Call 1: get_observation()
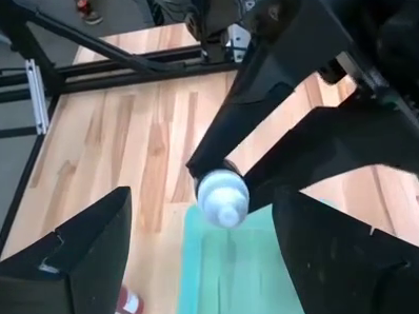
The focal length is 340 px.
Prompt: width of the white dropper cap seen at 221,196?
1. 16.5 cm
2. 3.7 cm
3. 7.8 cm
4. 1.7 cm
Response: 4

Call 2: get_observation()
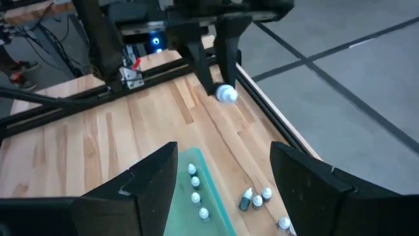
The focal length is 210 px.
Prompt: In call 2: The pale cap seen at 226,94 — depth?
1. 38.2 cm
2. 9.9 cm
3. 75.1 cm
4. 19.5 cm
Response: 4

